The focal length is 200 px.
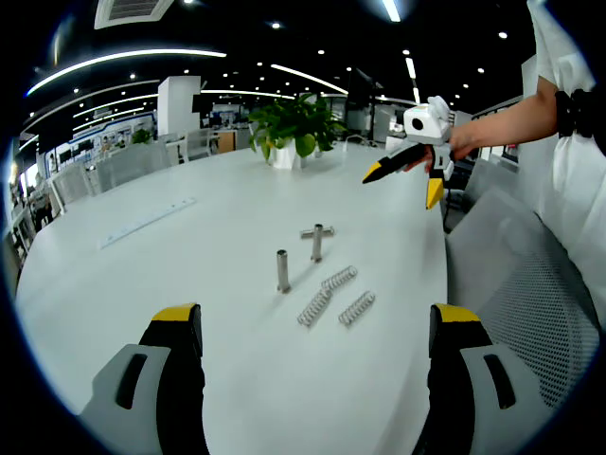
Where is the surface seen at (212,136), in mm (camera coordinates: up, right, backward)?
(1479, -1693, -2916)

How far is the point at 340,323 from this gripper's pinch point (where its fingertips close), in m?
0.104

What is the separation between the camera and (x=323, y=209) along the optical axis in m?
0.458

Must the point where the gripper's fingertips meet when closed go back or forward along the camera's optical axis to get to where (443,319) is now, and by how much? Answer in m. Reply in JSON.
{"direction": "back", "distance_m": 0.043}

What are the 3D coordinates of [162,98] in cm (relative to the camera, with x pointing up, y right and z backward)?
(357.8, -429.4, -372.4)

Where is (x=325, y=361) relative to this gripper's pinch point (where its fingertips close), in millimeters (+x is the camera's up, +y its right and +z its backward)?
(-75, 10, -44)

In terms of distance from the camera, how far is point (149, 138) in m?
2.315

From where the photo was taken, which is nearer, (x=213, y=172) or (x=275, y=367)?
(x=275, y=367)

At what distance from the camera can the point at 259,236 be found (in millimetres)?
346

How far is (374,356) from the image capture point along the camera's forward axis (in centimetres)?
16.2

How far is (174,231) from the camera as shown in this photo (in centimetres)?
33.4

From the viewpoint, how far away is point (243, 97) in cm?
542.8

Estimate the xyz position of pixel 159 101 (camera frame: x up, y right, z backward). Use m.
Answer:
(3.539, -4.465, -3.804)

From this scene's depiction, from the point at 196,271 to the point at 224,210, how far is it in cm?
20.1

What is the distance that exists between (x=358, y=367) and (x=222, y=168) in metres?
0.838

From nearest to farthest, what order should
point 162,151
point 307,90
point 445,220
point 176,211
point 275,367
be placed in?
point 275,367 < point 176,211 < point 162,151 < point 445,220 < point 307,90

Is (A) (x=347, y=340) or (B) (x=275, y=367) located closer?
(B) (x=275, y=367)

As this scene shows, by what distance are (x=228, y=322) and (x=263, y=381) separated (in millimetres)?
79

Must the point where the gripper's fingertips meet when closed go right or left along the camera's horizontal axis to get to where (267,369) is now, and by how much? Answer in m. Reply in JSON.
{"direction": "left", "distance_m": 0.044}

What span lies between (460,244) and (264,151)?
0.719m

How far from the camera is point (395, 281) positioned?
0.262m

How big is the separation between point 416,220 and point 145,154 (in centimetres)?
122.5

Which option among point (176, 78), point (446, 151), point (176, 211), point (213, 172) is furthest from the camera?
point (176, 78)

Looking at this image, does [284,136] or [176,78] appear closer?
[284,136]

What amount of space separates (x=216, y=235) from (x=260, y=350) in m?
0.235

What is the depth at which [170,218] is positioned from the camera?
37.9cm

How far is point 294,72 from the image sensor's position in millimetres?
4681
